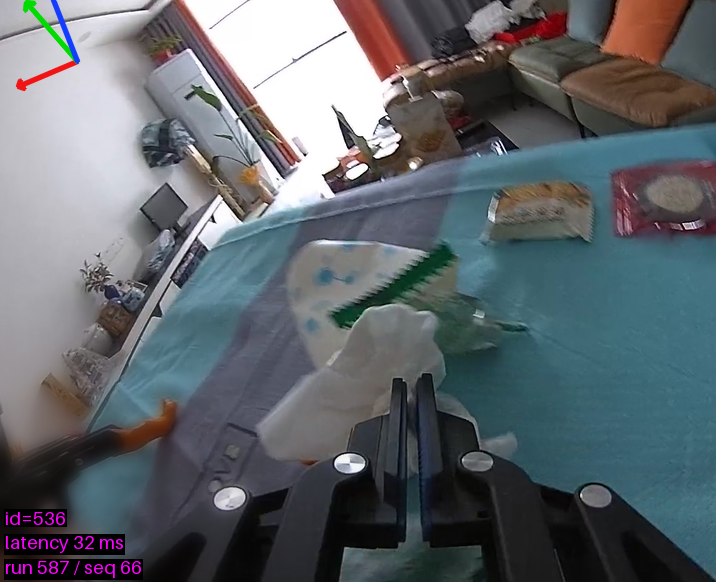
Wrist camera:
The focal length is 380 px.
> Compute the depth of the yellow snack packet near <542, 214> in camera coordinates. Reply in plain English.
Around 18.1 cm.
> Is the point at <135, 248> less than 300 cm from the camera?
Yes
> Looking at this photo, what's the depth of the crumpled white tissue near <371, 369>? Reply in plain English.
Around 13.0 cm.
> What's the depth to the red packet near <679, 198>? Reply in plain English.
It's 13.9 cm away.
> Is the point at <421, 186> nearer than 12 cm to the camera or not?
No
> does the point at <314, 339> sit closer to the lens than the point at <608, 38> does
Yes
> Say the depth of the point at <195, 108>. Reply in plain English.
Roughly 270.2 cm.
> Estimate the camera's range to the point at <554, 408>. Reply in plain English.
About 12.3 cm.
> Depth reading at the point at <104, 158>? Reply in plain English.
Its depth is about 213.7 cm.
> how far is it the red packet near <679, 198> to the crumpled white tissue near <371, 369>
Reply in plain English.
It comes to 17.4 cm.
